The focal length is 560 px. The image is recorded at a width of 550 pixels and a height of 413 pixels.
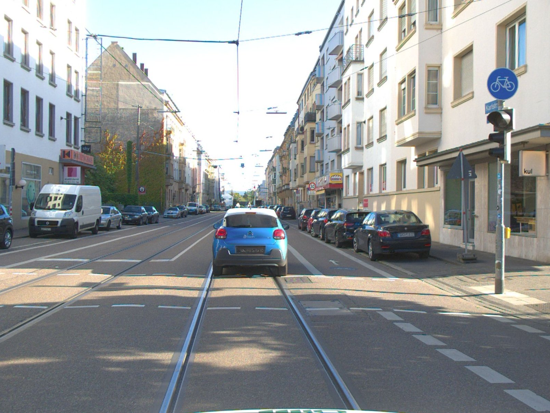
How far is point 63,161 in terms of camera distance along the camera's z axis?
35732 mm

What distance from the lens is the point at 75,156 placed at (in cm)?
3655

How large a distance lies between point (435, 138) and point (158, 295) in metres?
16.6

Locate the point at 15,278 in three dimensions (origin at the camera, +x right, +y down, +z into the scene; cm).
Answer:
(-544, 144, 1163)

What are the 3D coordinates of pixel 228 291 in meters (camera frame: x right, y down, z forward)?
(-0.85, 1.47, 10.12)

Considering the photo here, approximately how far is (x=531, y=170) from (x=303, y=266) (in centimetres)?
636

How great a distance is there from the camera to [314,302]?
29.8 feet

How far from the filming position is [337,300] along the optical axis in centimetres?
920

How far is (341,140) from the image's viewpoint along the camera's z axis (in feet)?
152

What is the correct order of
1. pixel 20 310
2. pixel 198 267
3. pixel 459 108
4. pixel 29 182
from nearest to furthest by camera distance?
pixel 20 310 < pixel 198 267 < pixel 459 108 < pixel 29 182

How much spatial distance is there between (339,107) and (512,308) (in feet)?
126

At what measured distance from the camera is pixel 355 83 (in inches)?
1491

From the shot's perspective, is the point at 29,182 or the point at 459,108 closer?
the point at 459,108

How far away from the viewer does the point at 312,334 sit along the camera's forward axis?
699cm

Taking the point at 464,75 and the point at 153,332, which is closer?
the point at 153,332

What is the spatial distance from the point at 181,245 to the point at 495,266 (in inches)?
464

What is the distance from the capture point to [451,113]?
21.5 metres

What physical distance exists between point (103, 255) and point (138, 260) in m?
2.28

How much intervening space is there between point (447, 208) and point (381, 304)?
553 inches

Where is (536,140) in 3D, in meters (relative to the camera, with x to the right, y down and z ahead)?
(6.63, -1.59, 14.09)

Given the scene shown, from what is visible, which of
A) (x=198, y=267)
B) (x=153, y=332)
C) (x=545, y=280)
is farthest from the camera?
(x=198, y=267)

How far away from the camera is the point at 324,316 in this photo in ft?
26.0

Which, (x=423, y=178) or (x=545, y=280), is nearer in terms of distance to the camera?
(x=545, y=280)
